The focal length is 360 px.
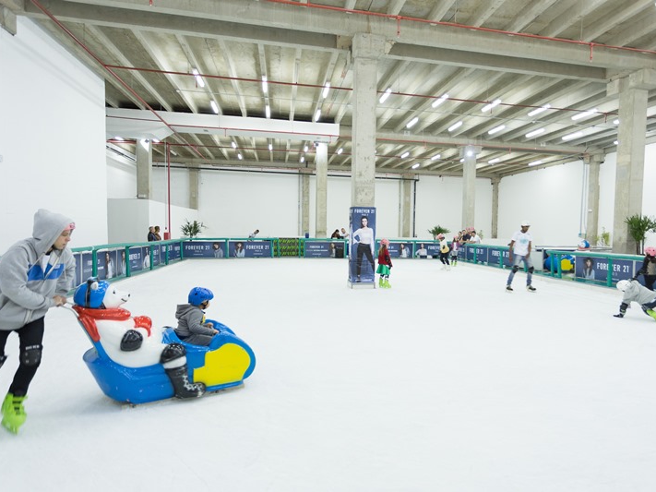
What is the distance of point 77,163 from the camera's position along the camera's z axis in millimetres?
10714

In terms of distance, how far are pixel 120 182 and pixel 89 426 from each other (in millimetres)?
23162

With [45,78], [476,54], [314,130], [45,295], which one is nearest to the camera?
[45,295]

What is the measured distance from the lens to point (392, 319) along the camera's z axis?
590 centimetres

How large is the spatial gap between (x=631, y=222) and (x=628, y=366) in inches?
390

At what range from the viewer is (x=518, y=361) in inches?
156

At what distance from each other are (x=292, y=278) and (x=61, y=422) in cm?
830

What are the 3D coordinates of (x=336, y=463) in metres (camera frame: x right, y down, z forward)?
(0.05, 1.30, 2.17)

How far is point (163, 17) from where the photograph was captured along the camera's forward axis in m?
9.45

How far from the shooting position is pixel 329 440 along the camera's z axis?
2414 mm

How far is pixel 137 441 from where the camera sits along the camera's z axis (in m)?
2.39

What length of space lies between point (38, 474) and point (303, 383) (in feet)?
6.25

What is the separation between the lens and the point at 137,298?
24.9 ft

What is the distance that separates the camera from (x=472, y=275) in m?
12.2

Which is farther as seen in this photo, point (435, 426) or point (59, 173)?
point (59, 173)

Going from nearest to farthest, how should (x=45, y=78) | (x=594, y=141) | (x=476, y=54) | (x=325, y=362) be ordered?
1. (x=325, y=362)
2. (x=45, y=78)
3. (x=476, y=54)
4. (x=594, y=141)

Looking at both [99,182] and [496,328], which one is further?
[99,182]

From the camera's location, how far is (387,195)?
30.5 metres

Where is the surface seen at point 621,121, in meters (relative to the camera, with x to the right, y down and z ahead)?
(9.79, -4.15, 12.18)

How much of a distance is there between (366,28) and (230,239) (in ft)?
38.2

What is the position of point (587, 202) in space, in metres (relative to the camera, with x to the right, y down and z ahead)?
(16.75, -2.79, 23.57)

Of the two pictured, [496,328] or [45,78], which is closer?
[496,328]

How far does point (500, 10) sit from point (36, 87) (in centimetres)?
1204
